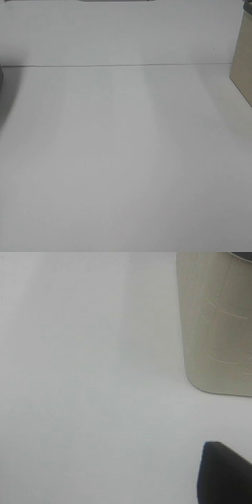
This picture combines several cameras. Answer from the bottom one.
Query: Estimate how much forward motion is left before the fingertips draw level with the beige basket @ <247, 337>. Answer in a sentence.
Result: The beige basket @ <247, 337> lies ahead of the gripper tips, along the gripper axis, by 24.7 centimetres.
Query: How far left/right must the TCP travel to sit in line with the beige basket @ <247, 337>? Answer in a sentence.
Result: Relative to the jaws, the side-to-side position of the beige basket @ <247, 337> is 15.6 centimetres to the right.
